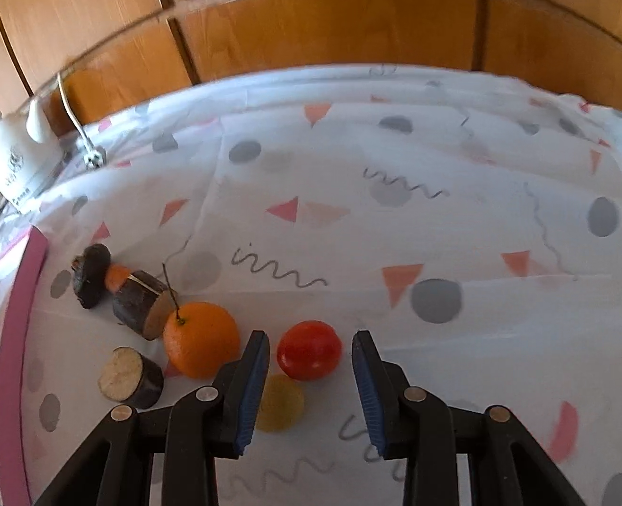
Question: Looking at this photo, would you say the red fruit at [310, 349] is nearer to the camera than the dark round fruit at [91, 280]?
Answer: yes

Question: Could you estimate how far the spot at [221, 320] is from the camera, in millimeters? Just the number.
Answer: 134

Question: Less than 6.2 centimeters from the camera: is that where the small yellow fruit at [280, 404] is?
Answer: no

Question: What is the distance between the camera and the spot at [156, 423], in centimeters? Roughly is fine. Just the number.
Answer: 6

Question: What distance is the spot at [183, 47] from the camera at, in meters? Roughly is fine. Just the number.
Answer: 0.29

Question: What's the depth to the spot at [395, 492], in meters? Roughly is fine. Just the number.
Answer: 0.09

